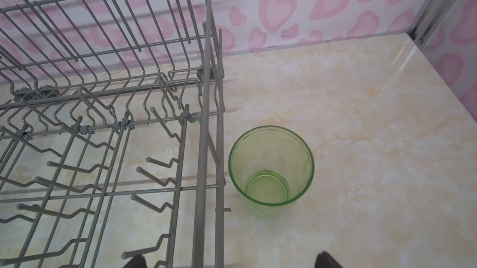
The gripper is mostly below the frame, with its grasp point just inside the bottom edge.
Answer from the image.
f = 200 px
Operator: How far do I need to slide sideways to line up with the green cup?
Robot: right: 5.1 centimeters
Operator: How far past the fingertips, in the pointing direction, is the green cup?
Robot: 16.7 centimeters
